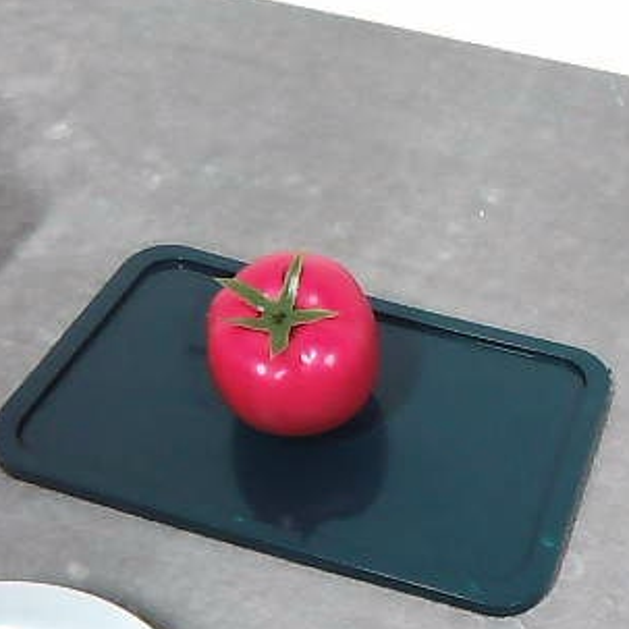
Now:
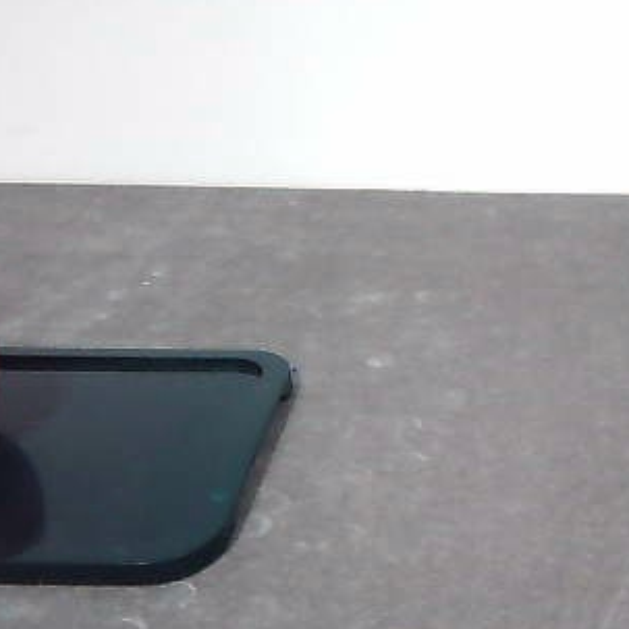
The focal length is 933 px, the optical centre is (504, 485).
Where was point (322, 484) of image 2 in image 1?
[627, 531]
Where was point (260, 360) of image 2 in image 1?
[584, 365]
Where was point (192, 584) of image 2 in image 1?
[522, 623]
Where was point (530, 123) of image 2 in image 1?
out of view
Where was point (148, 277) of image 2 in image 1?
[482, 203]
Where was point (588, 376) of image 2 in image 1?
out of view
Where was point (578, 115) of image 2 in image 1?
out of view
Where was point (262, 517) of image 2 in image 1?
[576, 559]
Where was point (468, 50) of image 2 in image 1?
out of view
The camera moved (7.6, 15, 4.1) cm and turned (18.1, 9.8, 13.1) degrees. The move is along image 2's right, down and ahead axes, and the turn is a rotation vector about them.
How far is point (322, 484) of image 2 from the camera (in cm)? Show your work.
In image 1: (627, 531)
Lens distortion: small
With the camera's turn undone = (627, 531) rotated by (-18.1, -9.8, -13.1) degrees = (512, 825)
Disparity in y = 825 - 484 = 341 px
Pixels from centre = 825 - 485 = 340 px
Depth = (focal length * move down - pixels from centre * move ahead) / disparity = (933 * 15 - 340 * 4.1) / 341 = (13995 - 1394) / 341 = 12601 / 341 = 37.0 cm
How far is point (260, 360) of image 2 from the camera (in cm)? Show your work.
In image 1: (584, 365)
Lens distortion: small
With the camera's turn undone = (584, 365) rotated by (-18.1, -9.8, -13.1) degrees = (429, 664)
Disparity in y = 664 - 360 = 304 px
Pixels from centre = 664 - 485 = 179 px
Depth = (focal length * move down - pixels from centre * move ahead) / disparity = (933 * 15 - 179 * 4.1) / 304 = (13995 - 733.9) / 304 = 13261.1 / 304 = 43.6 cm
